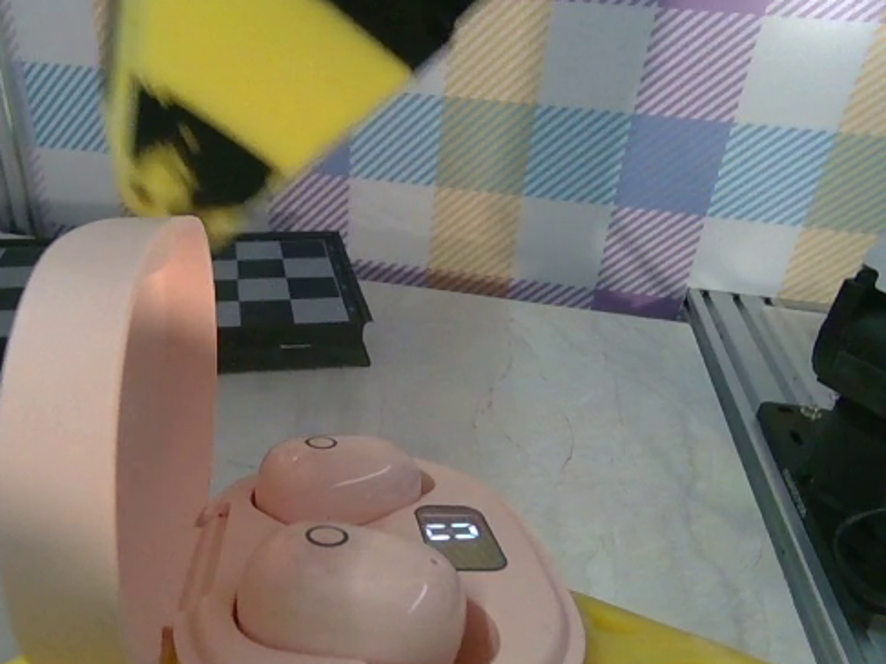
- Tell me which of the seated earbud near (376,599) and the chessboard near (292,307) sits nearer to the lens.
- the seated earbud
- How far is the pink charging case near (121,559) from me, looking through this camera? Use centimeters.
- about 5.4 centimeters
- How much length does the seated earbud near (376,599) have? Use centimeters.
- about 2.0 centimeters
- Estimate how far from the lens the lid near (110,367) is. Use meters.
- about 0.047 meters
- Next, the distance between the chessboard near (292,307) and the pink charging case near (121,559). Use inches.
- about 19.8 inches
